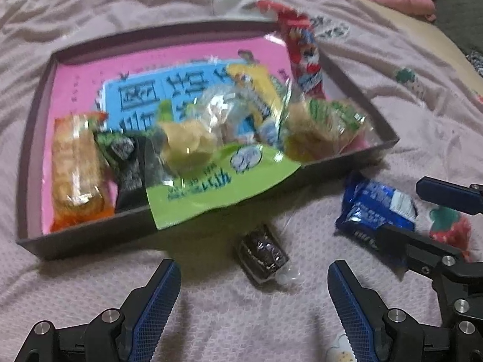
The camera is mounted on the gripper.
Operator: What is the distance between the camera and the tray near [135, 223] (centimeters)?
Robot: 13.2
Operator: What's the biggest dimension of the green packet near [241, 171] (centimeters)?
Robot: 7.9
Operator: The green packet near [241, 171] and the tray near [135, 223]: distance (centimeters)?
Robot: 6.7
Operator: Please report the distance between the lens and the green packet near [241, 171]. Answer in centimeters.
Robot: 14.3
